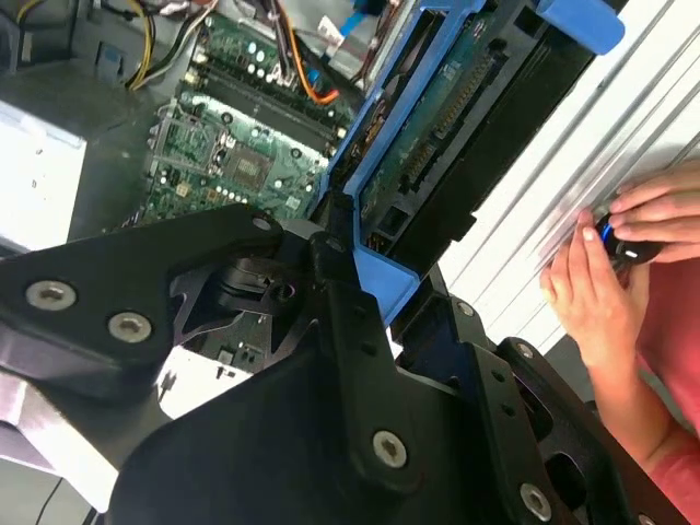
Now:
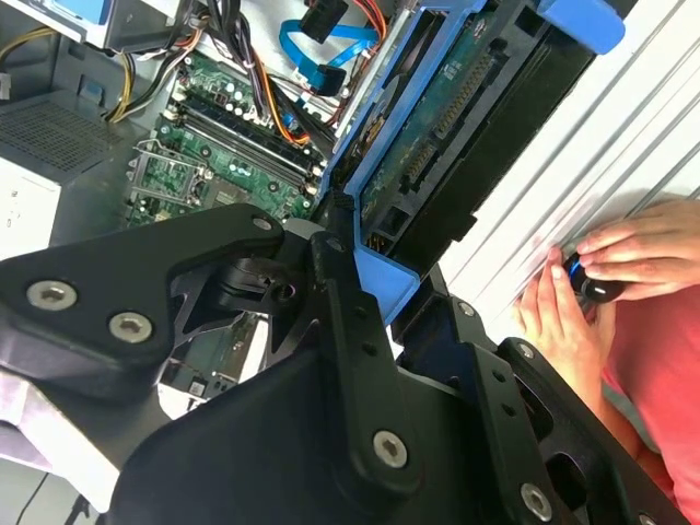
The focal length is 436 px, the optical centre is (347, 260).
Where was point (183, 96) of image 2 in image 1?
[204, 58]
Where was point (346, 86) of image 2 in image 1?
[374, 36]
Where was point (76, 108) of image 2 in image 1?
[94, 76]
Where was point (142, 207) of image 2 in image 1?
[163, 178]
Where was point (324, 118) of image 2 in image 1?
[350, 74]
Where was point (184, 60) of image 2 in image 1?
[204, 21]
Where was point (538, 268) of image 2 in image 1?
[568, 233]
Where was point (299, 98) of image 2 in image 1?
[324, 54]
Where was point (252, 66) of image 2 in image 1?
[277, 18]
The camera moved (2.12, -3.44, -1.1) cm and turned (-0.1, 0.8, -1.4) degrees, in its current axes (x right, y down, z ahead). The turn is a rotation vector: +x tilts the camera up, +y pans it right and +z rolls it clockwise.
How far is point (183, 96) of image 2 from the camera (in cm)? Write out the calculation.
Match in image 1: (204, 58)
Lens distortion: small
Corrected for the turn = (204, 58) rotated by (0.1, -0.8, 1.4) degrees = (202, 53)
Disparity in y = 53 - 96 = -43 px
Pixels from centre = 53 - 260 = -207 px
Depth = (focal length * move down - pixels from centre * move ahead) / disparity = (436 * (-3.44) - (-207) * (-1.1)) / (-43) = (-1499.84 - 227.7) / (-43) = -1727.54 / (-43) = 40.2 cm
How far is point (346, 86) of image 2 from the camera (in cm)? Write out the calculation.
Match in image 1: (374, 36)
Lens distortion: small
Corrected for the turn = (374, 36) rotated by (0.1, -0.8, 1.4) degrees = (373, 36)
Disparity in y = 36 - 86 = -50 px
Pixels from centre = 36 - 260 = -224 px
Depth = (focal length * move down - pixels from centre * move ahead) / disparity = (436 * (-3.44) - (-224) * (-1.1)) / (-50) = (-1499.84 - 246.4) / (-50) = -1746.24 / (-50) = 34.9 cm
